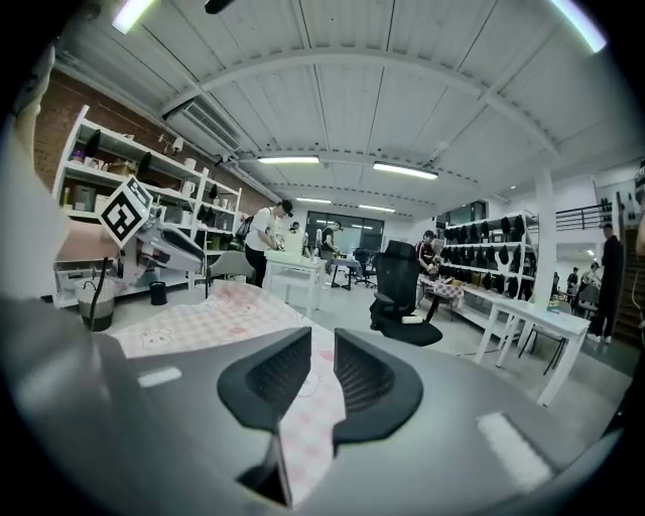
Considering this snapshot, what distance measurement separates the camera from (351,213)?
473.5 cm

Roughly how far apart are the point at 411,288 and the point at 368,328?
2.878ft

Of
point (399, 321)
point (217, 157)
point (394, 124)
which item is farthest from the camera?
point (217, 157)

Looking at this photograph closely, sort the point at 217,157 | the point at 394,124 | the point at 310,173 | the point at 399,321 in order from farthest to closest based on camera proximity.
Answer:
the point at 310,173
the point at 217,157
the point at 394,124
the point at 399,321

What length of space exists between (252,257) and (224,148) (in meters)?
2.290

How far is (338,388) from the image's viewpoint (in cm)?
23.9

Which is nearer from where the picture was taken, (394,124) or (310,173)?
(394,124)

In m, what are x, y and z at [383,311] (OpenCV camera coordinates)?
(0.538, 0.541, 1.312)

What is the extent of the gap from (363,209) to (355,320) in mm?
3647

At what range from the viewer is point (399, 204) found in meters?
4.311

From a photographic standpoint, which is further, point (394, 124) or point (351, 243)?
point (351, 243)

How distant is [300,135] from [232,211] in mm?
1998

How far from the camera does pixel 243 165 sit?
3.352 meters

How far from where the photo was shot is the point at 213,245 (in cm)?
266.5

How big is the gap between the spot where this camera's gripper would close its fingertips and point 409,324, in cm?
137.1

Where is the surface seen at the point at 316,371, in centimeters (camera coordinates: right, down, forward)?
(-1.8, 25.4, 28.1)

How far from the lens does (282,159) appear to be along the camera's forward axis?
2481 millimetres

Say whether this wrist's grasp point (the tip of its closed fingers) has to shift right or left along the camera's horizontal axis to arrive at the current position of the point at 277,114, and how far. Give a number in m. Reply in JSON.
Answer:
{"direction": "left", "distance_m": 0.710}

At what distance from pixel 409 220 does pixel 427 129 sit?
3429 millimetres

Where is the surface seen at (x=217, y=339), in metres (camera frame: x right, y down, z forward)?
(-0.269, 0.214, 0.304)

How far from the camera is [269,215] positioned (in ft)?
6.333

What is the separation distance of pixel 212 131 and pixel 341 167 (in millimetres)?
2621

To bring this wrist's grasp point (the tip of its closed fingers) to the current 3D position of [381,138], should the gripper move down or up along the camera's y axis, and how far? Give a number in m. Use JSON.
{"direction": "up", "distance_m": 1.897}

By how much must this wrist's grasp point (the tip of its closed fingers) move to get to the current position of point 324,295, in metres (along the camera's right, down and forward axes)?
(-0.018, 0.786, 2.857)

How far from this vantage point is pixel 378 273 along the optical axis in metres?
1.357

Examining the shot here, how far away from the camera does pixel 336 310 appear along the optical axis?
7.651ft

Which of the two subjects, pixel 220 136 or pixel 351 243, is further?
pixel 351 243
